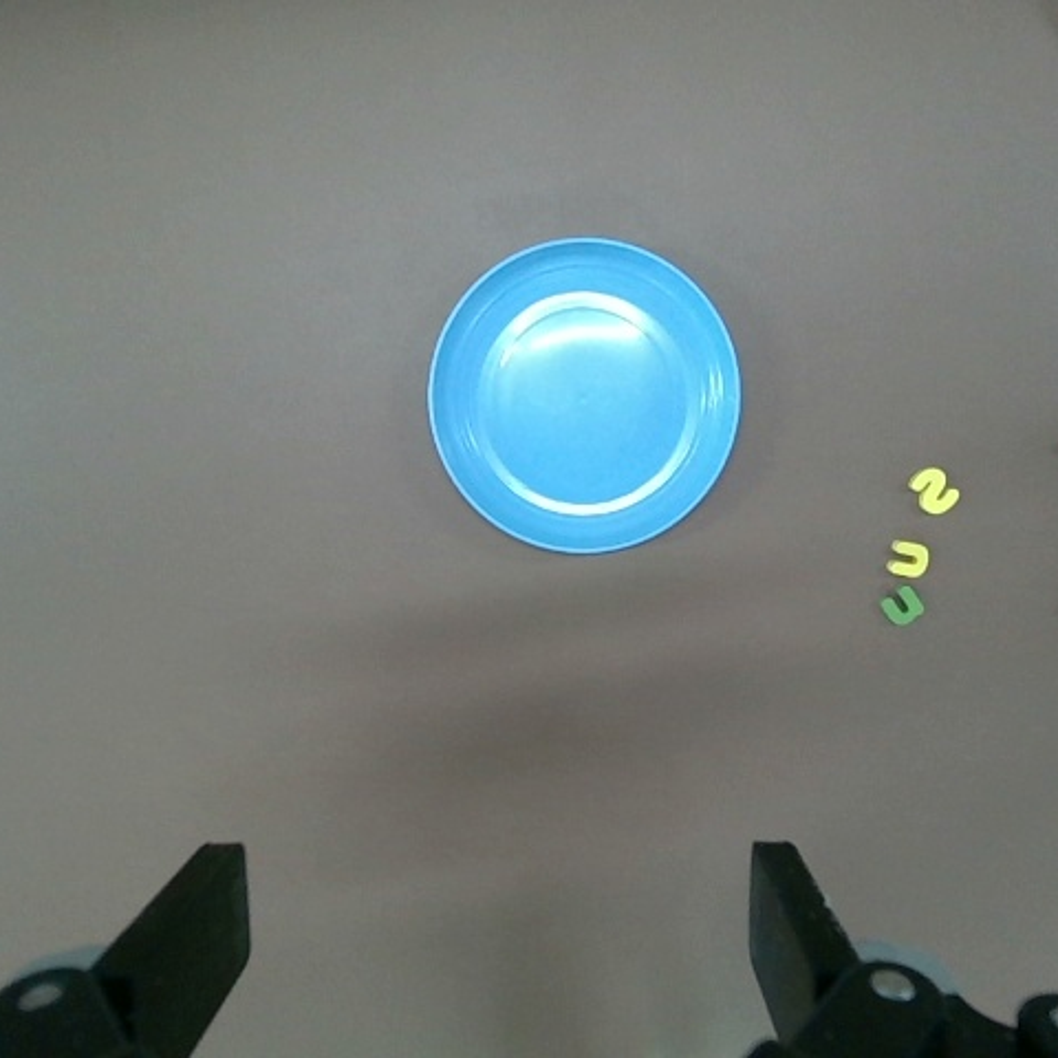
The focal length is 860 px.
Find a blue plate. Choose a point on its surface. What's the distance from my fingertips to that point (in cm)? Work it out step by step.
Where the fingertips would meet: pixel (501, 861), depth ≈ 16.4 cm
Blue plate: pixel (585, 373), depth ≈ 55.6 cm
Forward = object depth - fingertip depth = 55.6 - 16.4 = 39.2 cm
Right of the fingertips ≈ 3.0 cm
Down from the fingertips ≈ -17.0 cm
Total distance = √(forward² + right² + down²) = √(39.2² + 3.0² + (-17.0)²) = 42.8 cm
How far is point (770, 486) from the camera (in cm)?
57.6
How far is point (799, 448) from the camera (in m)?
0.572
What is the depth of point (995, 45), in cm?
53.4
